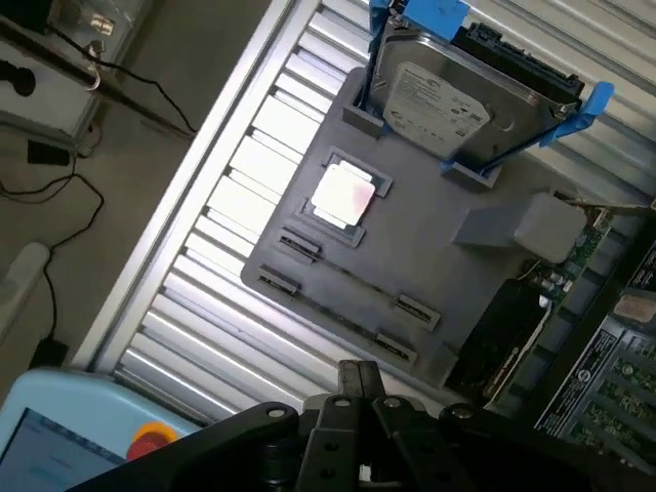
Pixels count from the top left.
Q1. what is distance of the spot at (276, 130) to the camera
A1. around 13.7in

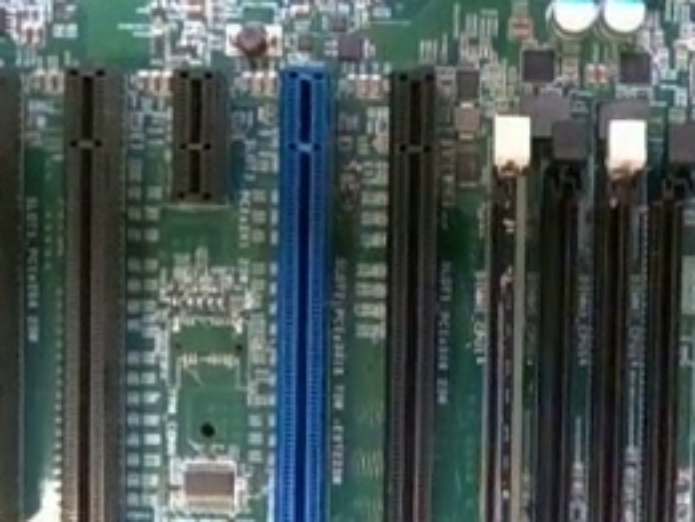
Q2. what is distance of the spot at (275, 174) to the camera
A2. around 8.2in

